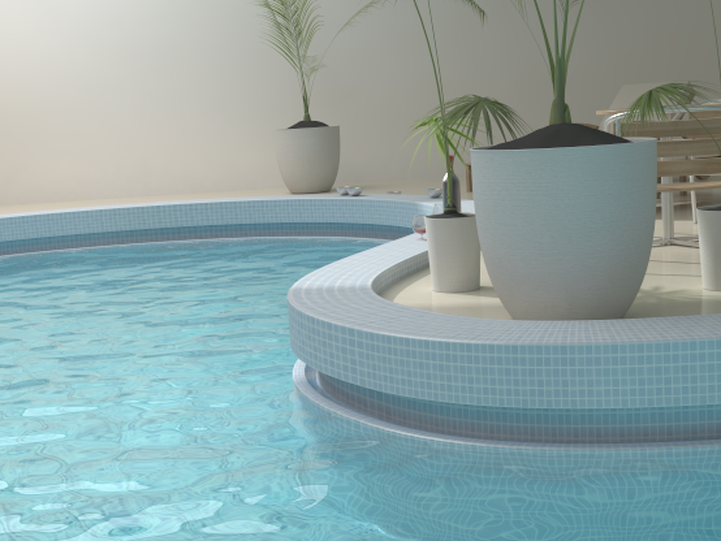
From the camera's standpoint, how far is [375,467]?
137 inches

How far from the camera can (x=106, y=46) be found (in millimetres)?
12187

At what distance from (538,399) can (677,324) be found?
0.53m

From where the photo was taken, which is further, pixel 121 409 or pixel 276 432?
pixel 121 409

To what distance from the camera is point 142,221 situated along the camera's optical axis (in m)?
10.1

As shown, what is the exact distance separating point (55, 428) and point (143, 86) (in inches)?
338

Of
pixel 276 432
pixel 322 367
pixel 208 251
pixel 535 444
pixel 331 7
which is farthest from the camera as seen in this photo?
pixel 331 7

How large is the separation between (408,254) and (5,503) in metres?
2.84

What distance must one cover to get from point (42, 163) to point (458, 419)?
9.49 m

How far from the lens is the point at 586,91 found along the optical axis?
1241 cm

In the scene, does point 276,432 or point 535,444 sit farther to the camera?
point 276,432

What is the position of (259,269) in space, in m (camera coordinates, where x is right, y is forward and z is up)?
(-0.70, 8.00, 0.00)

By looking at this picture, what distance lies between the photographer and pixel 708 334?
3501 mm

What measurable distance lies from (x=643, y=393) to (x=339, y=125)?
826cm

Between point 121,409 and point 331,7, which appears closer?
point 121,409

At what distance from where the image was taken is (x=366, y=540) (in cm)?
291

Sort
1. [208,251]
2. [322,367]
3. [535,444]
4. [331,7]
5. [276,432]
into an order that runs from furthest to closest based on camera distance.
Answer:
[331,7]
[208,251]
[322,367]
[276,432]
[535,444]

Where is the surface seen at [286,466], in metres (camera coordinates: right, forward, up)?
(-0.23, 3.55, -0.60)

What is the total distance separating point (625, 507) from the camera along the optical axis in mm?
3046

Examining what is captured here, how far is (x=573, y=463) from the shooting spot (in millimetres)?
3428

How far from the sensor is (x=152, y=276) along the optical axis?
26.2 feet

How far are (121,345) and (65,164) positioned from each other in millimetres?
7207

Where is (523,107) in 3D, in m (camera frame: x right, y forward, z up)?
(1.74, 12.41, 1.75)
